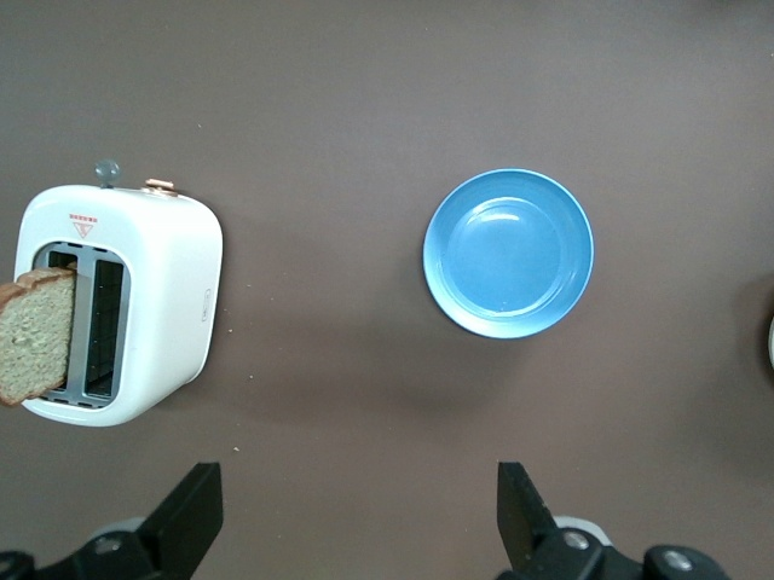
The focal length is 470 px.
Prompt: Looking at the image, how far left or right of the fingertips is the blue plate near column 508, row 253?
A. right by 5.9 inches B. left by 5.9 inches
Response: A

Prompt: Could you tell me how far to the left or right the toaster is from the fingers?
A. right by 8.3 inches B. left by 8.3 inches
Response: B

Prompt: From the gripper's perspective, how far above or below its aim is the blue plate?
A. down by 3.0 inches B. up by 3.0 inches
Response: B

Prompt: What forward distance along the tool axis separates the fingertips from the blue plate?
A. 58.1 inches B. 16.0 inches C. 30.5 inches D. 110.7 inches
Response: B

